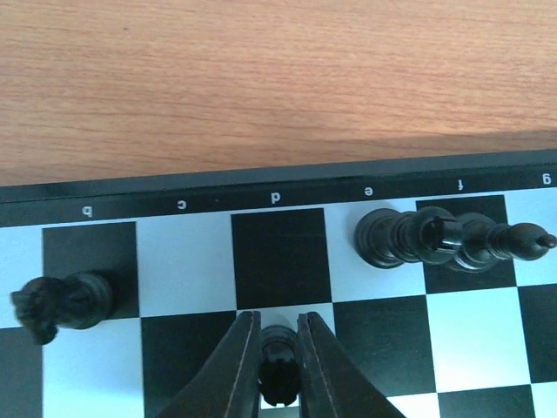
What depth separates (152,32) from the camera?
13.8 cm

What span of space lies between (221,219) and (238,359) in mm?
55

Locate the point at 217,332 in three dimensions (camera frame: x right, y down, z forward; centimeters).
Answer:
(-1.9, 4.0, 11.0)

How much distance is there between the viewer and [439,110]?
5.41 inches

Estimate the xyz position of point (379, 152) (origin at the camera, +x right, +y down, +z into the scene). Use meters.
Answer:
(0.041, -0.023, 0.135)

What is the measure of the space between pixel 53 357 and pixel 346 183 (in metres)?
0.11

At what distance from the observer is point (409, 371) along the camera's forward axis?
11.0 centimetres

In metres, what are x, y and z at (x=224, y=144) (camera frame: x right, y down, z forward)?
(-0.020, -0.026, 0.134)

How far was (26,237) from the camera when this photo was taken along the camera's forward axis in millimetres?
112

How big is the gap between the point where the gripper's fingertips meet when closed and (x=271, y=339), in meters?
0.006

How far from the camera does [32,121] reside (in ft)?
0.44

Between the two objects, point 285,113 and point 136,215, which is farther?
point 285,113

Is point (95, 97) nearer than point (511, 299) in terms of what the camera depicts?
No

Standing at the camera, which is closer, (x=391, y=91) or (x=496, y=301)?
(x=496, y=301)

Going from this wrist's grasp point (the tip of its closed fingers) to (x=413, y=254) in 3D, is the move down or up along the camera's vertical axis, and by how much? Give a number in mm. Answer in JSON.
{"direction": "up", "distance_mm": 24}

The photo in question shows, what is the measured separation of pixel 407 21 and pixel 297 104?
0.196 ft

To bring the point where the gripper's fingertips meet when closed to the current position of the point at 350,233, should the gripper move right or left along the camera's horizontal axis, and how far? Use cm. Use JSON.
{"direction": "right", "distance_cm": 2.4}

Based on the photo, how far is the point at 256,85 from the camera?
13.7cm

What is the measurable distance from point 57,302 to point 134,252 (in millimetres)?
27

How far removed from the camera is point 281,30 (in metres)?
0.14

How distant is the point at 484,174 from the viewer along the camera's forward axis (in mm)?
117

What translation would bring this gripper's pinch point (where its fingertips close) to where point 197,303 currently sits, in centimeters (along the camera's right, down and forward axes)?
(-2.7, -0.4, 1.6)

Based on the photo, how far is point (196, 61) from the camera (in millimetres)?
137

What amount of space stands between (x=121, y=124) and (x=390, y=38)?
11.5 cm

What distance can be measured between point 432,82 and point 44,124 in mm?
157
